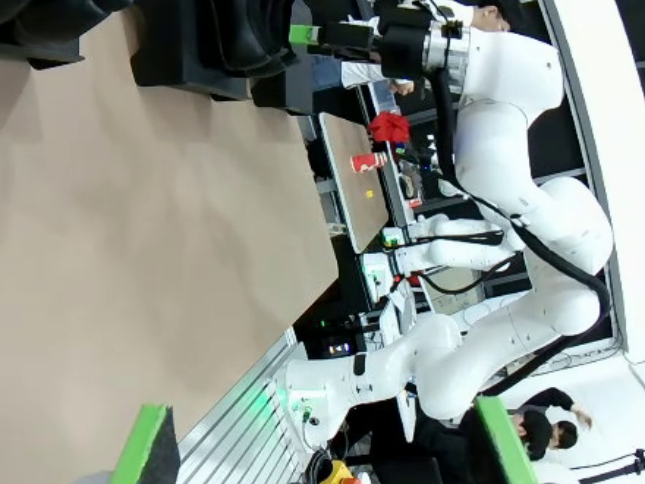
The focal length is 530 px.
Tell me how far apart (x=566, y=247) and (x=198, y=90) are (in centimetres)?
52.8

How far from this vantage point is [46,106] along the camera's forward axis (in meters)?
0.43

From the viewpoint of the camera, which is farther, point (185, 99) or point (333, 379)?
point (333, 379)

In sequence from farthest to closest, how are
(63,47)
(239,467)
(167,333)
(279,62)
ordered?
1. (239,467)
2. (279,62)
3. (167,333)
4. (63,47)

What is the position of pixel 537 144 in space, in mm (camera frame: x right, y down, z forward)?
(1712, -792, 3976)

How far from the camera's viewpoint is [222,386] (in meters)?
0.62

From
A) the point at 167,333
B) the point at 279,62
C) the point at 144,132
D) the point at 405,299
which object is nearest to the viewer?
the point at 167,333

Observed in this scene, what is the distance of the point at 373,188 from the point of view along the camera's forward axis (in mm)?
2747

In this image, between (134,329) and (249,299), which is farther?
(249,299)

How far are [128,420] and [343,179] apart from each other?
1.77 meters

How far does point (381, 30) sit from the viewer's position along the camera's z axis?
61.2 cm

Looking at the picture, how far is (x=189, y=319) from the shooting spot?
0.59 metres

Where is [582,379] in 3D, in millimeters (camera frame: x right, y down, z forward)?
(2009, 1041, 3672)

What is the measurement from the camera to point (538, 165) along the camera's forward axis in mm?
4011

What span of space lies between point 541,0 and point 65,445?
4326 mm

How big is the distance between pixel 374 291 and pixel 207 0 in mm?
1722

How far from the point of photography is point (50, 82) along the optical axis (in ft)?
1.44

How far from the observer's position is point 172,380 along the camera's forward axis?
52.4 centimetres

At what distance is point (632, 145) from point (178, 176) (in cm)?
389.5

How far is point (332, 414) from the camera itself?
1143mm

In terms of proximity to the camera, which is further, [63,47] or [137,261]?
[137,261]

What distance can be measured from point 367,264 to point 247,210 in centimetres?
140.1

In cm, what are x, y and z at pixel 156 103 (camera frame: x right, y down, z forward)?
(-20.8, -17.5, 63.0)
